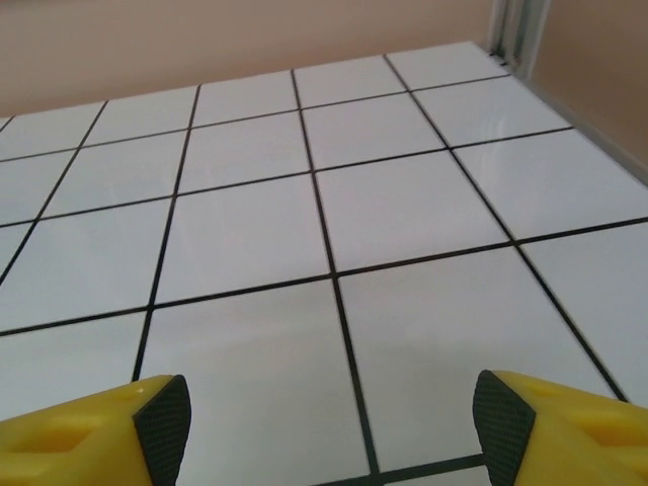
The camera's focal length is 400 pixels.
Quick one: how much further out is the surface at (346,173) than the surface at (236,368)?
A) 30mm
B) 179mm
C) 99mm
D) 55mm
C) 99mm
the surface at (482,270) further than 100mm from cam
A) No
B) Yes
B) Yes
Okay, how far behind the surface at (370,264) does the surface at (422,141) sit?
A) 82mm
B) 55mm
A) 82mm
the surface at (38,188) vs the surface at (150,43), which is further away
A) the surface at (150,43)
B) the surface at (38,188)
A) the surface at (150,43)
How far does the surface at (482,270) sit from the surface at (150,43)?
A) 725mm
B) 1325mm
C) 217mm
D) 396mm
D) 396mm
